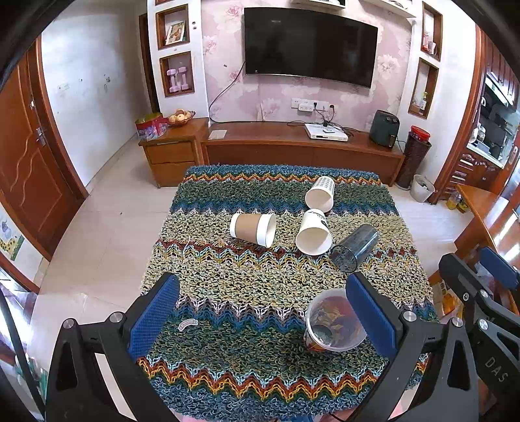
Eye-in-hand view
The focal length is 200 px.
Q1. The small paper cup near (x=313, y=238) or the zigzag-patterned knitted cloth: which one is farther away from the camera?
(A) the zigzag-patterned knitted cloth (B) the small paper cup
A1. (B) the small paper cup

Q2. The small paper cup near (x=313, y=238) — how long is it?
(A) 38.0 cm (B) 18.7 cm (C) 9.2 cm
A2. (C) 9.2 cm

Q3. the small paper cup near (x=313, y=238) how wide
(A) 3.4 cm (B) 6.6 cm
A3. (B) 6.6 cm

